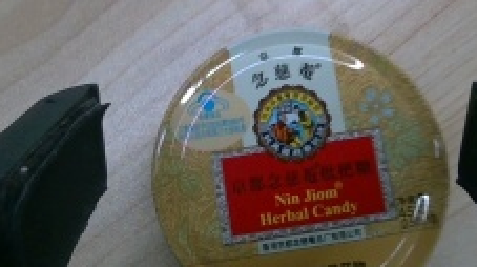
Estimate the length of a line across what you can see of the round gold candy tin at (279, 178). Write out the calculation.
Physical size ≈ 6.8 cm
Opposite edges: (154, 178), (446, 178)
Apparent size = 446 − 154 = 292 px
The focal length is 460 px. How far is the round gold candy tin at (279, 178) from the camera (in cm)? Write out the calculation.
Distance from the camera = focal length × physical size / apparent size = 460 × 6.8 / 292 = 10.7 cm
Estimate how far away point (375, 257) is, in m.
0.103
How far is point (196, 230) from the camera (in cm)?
10.5
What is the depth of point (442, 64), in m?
0.137
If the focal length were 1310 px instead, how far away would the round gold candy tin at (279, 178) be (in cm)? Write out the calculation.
Distance from the camera = focal length × physical size / apparent size = 1310 × 6.8 / 292 = 30.5 cm
